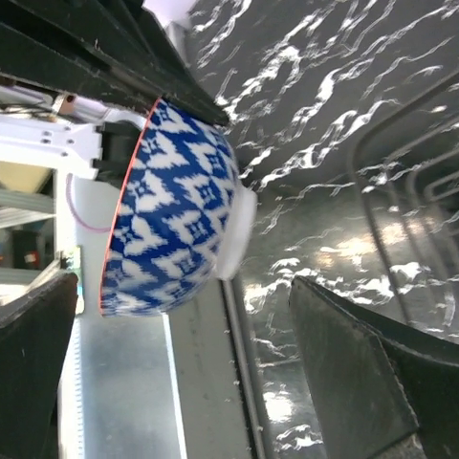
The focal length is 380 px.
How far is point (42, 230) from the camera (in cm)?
280.8
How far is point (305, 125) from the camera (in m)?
0.424
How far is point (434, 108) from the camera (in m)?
0.319
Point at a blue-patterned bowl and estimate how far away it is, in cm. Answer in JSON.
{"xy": [182, 179], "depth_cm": 14.8}
